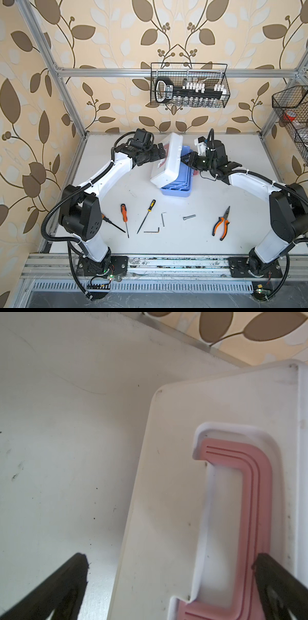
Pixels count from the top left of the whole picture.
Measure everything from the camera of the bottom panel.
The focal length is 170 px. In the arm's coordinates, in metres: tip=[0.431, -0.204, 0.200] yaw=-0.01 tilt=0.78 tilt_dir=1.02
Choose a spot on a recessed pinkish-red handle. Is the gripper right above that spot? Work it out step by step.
Recessed pinkish-red handle: at (257, 498)
Going straight down, the gripper lands at: (113, 523)
Gap right in the image ≈ 0.052 m
Gap up in the image ≈ 0.034 m
Image right, in the arm's axes = (cos(yaw), sin(yaw)) = (cos(-0.01), sin(-0.01)) = (1.000, -0.010)
Image up, in the arm's axes = (-sin(yaw), cos(yaw)) = (0.010, 1.000)
Move = gap right × image right + gap up × image up = 0.052 × (1.000, -0.010) + 0.034 × (0.010, 1.000) = (0.052, 0.033) m
Goal = tip + move = (0.431, -0.204) + (0.052, 0.033) = (0.483, -0.171) m
Length of the move = √(0.052² + 0.033²) = 0.062 m
Lined up (within 0.02 m)? 0.062 ≥ 0.02, so no
